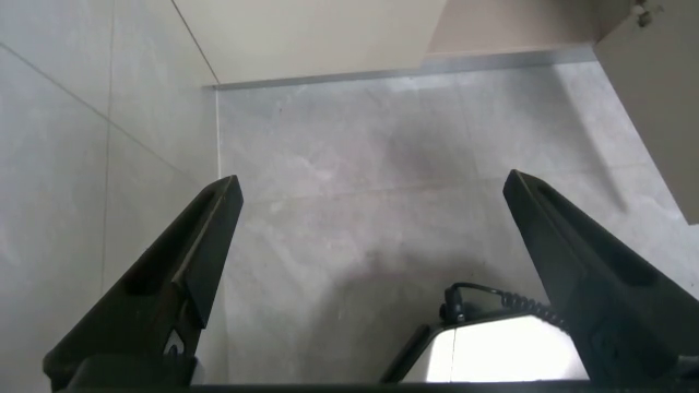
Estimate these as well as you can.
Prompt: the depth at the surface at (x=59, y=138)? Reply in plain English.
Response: The surface at (x=59, y=138) sits 27.8 cm from the camera.

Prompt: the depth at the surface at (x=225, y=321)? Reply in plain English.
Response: The surface at (x=225, y=321) sits 69.6 cm from the camera.

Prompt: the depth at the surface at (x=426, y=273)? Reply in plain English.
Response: The surface at (x=426, y=273) sits 72.8 cm from the camera.

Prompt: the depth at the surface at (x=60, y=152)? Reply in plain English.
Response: The surface at (x=60, y=152) sits 27.9 cm from the camera.

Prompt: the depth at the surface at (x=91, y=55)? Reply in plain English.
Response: The surface at (x=91, y=55) sits 32.3 cm from the camera.

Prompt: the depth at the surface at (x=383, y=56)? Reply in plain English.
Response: The surface at (x=383, y=56) sits 65.4 cm from the camera.

